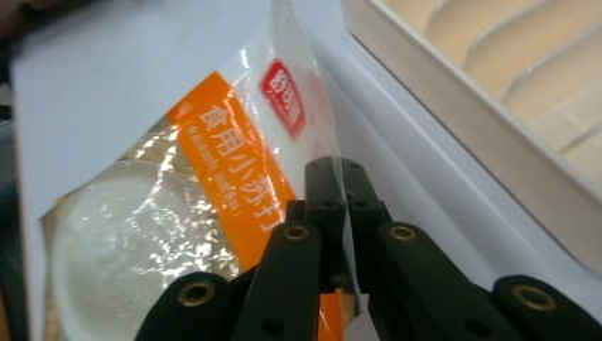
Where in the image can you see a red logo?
[287, 95]

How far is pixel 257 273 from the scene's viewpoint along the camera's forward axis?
2.41 inches

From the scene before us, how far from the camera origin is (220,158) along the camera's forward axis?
18.2 cm

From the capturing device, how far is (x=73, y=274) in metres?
0.169

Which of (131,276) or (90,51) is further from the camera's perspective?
(90,51)

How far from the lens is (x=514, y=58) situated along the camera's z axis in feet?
0.491

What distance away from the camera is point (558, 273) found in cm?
13.8

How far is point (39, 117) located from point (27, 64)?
0.068 metres

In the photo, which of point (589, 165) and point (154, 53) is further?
point (154, 53)

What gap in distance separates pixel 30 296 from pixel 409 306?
0.215m

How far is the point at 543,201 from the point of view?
13.0cm

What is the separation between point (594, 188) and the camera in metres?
0.101

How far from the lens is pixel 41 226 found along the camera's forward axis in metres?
0.187

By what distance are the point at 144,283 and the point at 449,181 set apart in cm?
17.0

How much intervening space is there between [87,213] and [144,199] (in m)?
0.036

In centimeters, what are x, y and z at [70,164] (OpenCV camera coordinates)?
(-15.7, -0.5, 21.0)

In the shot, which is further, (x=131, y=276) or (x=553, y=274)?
(x=131, y=276)

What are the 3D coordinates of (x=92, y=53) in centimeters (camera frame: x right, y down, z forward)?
(-17.3, -9.9, 25.6)
